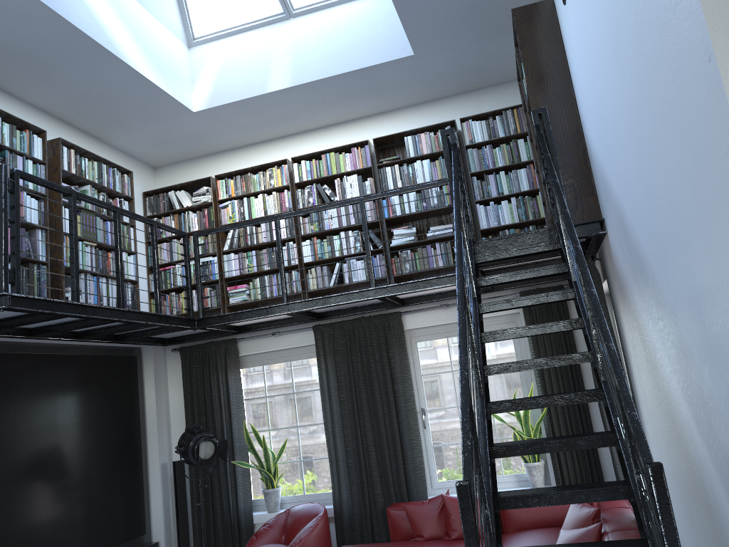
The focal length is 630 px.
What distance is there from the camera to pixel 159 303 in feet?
17.6

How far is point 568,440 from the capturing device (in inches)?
105

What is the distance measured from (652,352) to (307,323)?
13.1ft

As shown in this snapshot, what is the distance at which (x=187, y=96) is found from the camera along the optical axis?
6.12 meters

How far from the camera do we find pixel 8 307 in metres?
3.79

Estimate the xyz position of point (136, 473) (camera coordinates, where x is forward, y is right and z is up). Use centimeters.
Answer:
(629, -227, -225)

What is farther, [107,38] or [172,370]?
[172,370]

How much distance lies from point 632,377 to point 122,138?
208 inches

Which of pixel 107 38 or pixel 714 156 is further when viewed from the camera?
pixel 107 38

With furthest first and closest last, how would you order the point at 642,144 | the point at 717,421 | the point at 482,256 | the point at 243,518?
the point at 243,518
the point at 482,256
the point at 642,144
the point at 717,421

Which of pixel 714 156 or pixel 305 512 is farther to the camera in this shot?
pixel 305 512

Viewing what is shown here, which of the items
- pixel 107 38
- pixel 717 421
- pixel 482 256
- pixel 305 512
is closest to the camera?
pixel 717 421

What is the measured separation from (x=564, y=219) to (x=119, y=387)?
488 centimetres

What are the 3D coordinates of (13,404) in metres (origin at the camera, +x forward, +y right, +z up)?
(5.01, -2.78, -1.24)

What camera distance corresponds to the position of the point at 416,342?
6.38 m

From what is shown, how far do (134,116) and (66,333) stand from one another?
84.5 inches

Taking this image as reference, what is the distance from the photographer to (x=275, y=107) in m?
6.33

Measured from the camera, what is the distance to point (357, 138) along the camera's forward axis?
22.3ft

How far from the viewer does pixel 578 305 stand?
3549 mm

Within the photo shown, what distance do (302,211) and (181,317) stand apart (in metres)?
1.44

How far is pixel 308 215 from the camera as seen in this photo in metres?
6.78

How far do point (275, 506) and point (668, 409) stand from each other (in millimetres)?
4393

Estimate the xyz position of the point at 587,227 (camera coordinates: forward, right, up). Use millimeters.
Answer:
(4008, 1418, 131)
